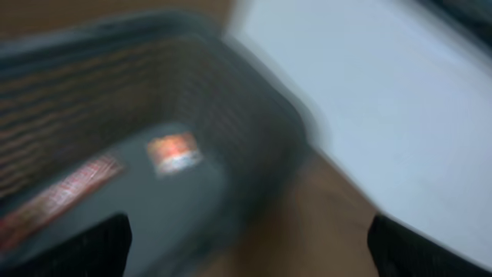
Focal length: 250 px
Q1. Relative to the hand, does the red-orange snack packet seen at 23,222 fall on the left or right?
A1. left

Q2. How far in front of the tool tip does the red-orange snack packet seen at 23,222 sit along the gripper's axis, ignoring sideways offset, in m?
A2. 0.206

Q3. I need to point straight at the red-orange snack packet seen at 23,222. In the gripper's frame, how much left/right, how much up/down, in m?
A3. left: 0.336, then down: 0.204

